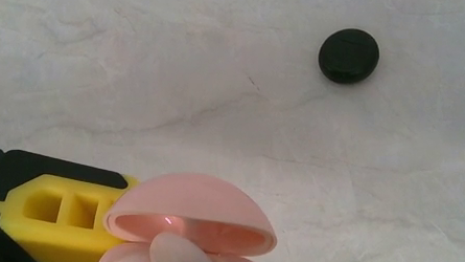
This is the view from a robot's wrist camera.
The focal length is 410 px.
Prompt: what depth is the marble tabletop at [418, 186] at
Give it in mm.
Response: Approximately 316 millimeters.

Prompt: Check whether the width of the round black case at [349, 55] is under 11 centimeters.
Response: Yes.

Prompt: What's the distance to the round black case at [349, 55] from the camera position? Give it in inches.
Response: Somewhere near 14 inches.

